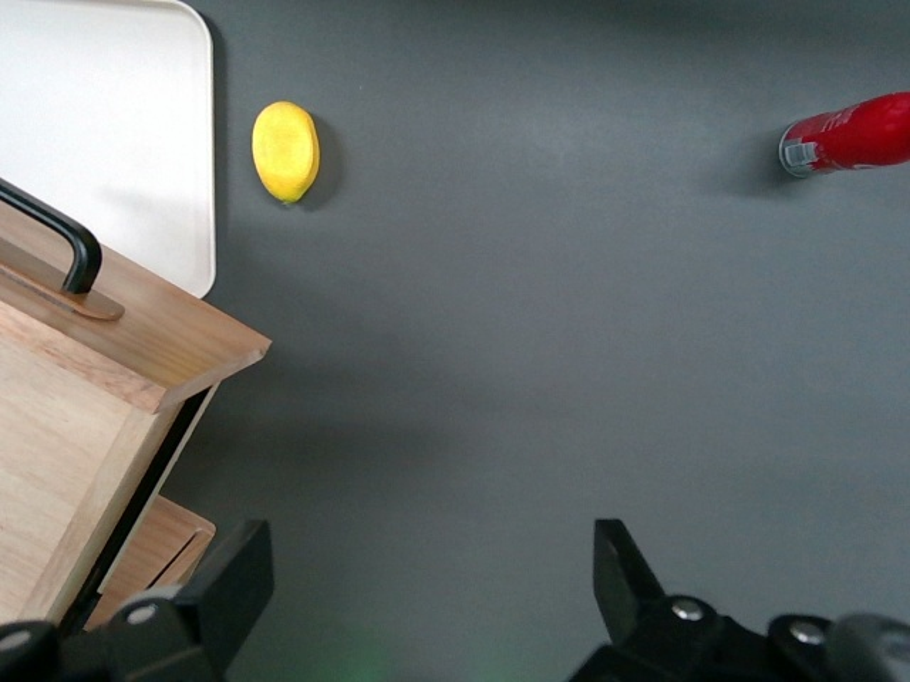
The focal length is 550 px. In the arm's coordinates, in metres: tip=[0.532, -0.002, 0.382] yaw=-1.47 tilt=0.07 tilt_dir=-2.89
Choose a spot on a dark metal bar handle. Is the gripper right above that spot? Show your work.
Dark metal bar handle: at (87, 249)
Where the gripper would land: (449, 314)
Gap right in the picture: about -0.175 m
Gap up in the picture: about 0.077 m
Picture right, in the arm's axes = (cos(yaw), sin(yaw)) = (cos(-1.47), sin(-1.47)) = (0.101, -0.995)
Picture up, in the arm's axes = (-sin(yaw), cos(yaw)) = (0.995, 0.101)
Move = gap right * picture right + gap up * picture up = -0.175 * (0.101, -0.995) + 0.077 * (0.995, 0.101) = (0.059, 0.182) m
New position = tip + move = (0.532, -0.002) + (0.059, 0.182) = (0.591, 0.180) m
Length of the move = sqrt(0.059^2 + 0.182^2) = 0.191 m
Lined up (within 0.02 m)? 0.191 >= 0.02, so no
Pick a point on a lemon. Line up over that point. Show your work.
Lemon: at (286, 142)
Where the gripper would land: (449, 314)
Gap right in the picture: about -0.137 m
Gap up in the picture: about 0.161 m
Picture right, in the arm's axes = (cos(yaw), sin(yaw)) = (cos(-1.47), sin(-1.47)) = (0.101, -0.995)
Picture up, in the arm's axes = (-sin(yaw), cos(yaw)) = (0.995, 0.101)
Move = gap right * picture right + gap up * picture up = -0.137 * (0.101, -0.995) + 0.161 * (0.995, 0.101) = (0.146, 0.153) m
New position = tip + move = (0.532, -0.002) + (0.146, 0.153) = (0.678, 0.151) m
Length of the move = sqrt(0.146^2 + 0.153^2) = 0.211 m
Lined up already (within 0.02 m)? 0.211 >= 0.02, so no
